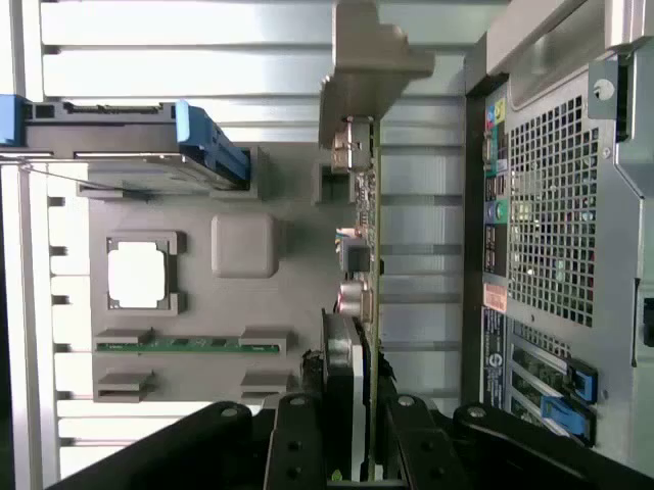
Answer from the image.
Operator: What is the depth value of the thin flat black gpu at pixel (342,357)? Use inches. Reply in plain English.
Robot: That's 5.0 inches.
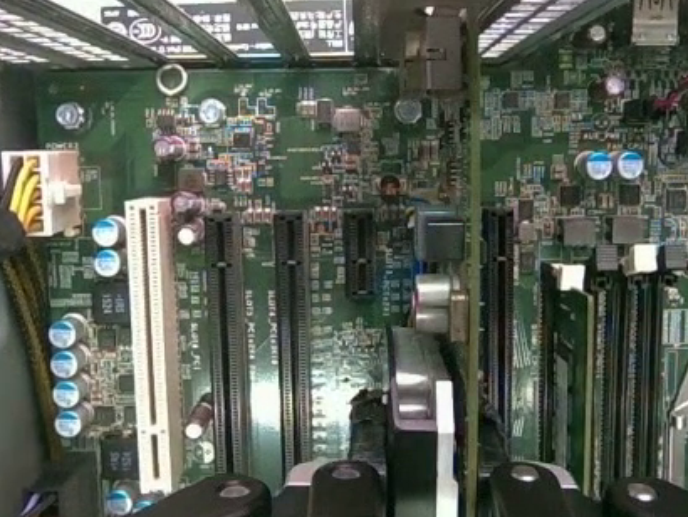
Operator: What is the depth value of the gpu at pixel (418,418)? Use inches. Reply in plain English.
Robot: That's 4.8 inches.
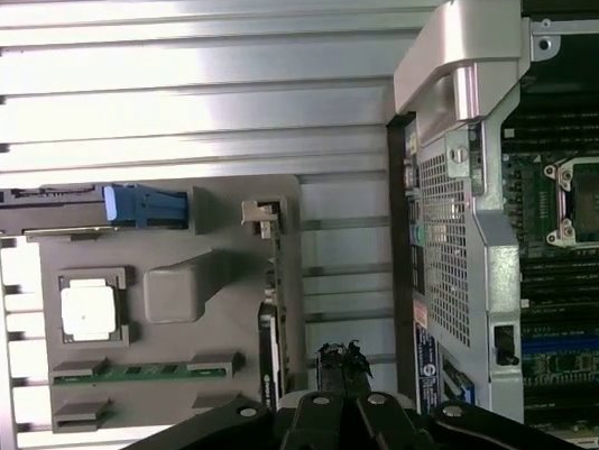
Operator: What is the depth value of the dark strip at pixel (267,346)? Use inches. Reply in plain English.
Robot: That's 11.7 inches.
